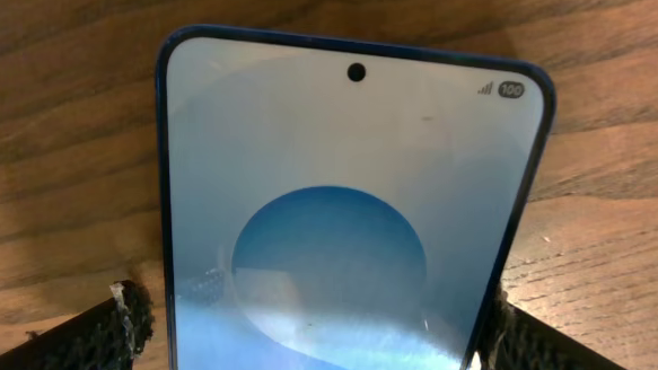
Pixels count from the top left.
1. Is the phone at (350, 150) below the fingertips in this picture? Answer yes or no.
No
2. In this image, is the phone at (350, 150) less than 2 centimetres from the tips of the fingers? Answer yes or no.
No
